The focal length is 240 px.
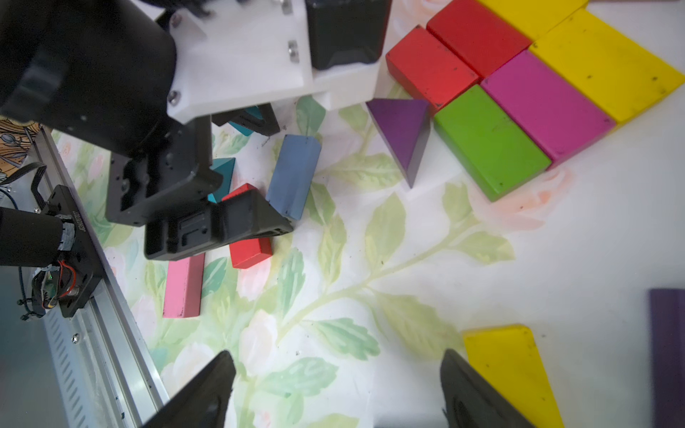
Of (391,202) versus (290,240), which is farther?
(290,240)

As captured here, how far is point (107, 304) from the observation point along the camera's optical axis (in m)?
0.267

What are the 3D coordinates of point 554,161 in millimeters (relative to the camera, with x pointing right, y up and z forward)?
(112, 30, 122)

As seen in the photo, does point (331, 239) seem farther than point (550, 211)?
Yes

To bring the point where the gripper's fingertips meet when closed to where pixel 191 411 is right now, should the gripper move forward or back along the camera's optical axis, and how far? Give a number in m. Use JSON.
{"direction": "back", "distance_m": 0.028}

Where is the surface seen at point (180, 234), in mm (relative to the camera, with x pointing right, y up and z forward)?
(-82, -5, 127)

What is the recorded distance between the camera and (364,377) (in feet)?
0.490

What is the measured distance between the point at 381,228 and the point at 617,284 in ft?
0.381

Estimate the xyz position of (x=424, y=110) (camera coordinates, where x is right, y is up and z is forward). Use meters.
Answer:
(0.051, 0.060, 0.137)

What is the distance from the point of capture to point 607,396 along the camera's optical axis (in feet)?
0.354

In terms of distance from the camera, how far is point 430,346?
0.454 ft

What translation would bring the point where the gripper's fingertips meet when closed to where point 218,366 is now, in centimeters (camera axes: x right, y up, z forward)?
(-4.2, 0.4, -1.2)

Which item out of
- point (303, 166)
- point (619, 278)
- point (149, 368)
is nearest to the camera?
point (619, 278)

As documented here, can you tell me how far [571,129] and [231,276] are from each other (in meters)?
0.240

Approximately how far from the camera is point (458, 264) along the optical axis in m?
0.141

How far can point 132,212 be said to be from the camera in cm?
11.5

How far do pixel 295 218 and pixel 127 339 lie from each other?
0.726 ft

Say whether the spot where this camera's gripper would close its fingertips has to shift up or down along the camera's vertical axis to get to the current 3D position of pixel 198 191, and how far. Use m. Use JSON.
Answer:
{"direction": "up", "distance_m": 0.064}

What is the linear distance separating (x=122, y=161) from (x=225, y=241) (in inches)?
2.40

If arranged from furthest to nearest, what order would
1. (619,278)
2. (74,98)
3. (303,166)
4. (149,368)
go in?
(149,368)
(303,166)
(619,278)
(74,98)

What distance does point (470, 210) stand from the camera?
144 millimetres

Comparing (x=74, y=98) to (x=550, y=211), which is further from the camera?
(x=550, y=211)

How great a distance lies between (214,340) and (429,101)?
0.765ft

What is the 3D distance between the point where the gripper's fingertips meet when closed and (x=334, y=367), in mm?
73

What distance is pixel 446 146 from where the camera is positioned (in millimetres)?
156

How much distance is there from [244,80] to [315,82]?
0.028 m

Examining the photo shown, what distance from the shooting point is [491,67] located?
14.1cm
